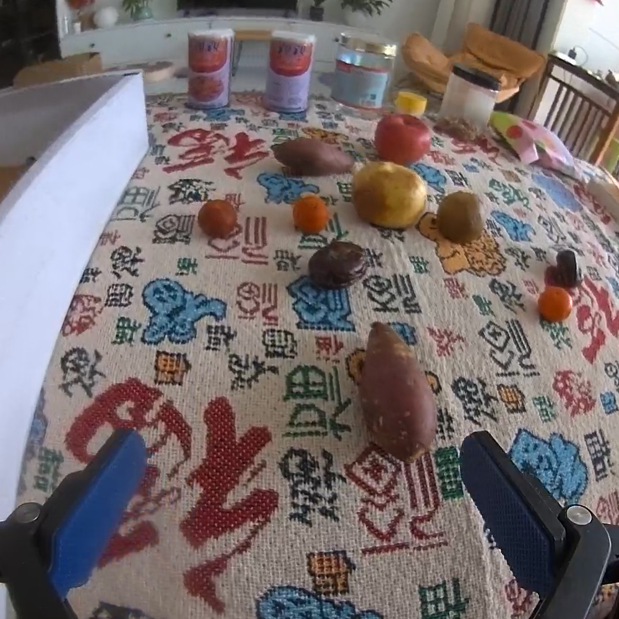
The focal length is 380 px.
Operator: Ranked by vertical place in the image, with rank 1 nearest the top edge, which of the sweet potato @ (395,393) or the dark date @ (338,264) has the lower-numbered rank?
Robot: The dark date
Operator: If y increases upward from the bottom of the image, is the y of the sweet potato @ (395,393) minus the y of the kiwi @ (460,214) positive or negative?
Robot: Negative
